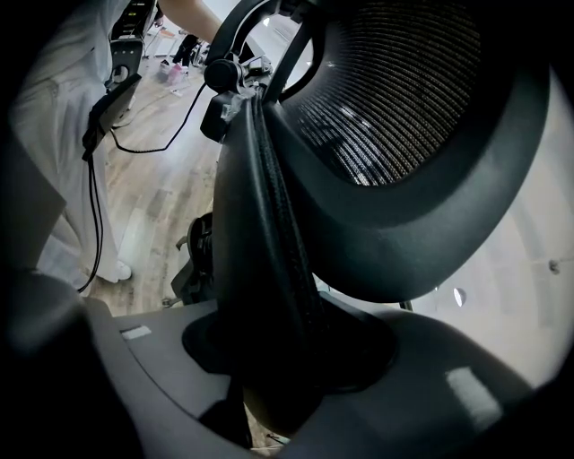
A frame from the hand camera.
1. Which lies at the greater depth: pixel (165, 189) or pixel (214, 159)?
Pixel (214, 159)
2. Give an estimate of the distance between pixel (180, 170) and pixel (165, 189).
27 centimeters
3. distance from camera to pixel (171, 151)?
98 centimeters
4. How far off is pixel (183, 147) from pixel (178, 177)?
44 centimeters
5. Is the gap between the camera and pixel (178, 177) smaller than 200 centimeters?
Yes
